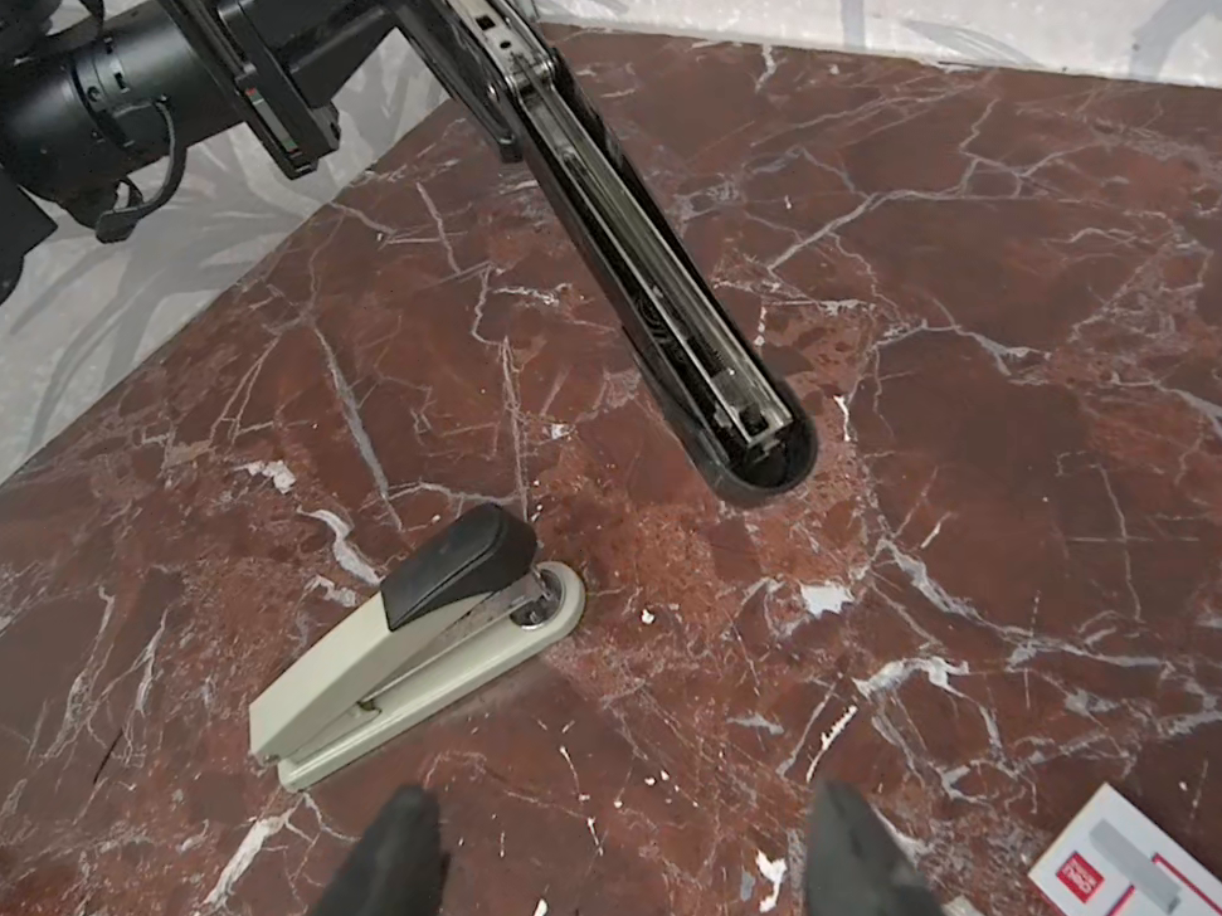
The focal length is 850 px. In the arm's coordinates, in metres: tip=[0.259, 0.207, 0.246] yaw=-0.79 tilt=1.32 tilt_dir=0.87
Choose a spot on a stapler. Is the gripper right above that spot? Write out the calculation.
Stapler: at (472, 609)
Where the gripper would land: below the picture
Offset right in the picture: about -0.124 m
Offset up in the picture: about 0.161 m
Picture right, in the arm's axes = (cos(yaw), sin(yaw)) = (cos(-0.79), sin(-0.79)) = (0.704, -0.710)
Picture up, in the arm's axes = (-sin(yaw), cos(yaw)) = (0.710, 0.704)
Move = offset right * picture right + offset up * picture up = -0.124 * (0.704, -0.710) + 0.161 * (0.710, 0.704) = (0.027, 0.201) m
New position = tip + move = (0.259, 0.207) + (0.027, 0.201) = (0.286, 0.408) m
Length of the move = sqrt(0.027^2 + 0.201^2) = 0.203 m
Lined up (within 0.02 m)? 0.203 >= 0.02, so no
